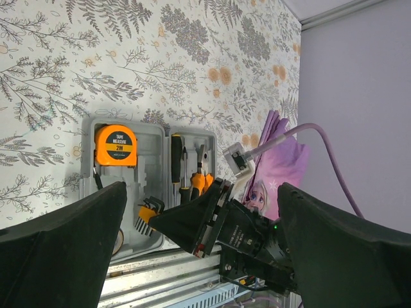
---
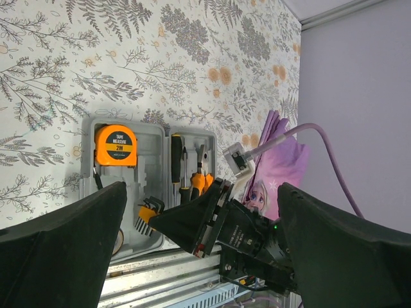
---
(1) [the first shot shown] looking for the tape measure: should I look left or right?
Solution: left
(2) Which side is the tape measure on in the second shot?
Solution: left
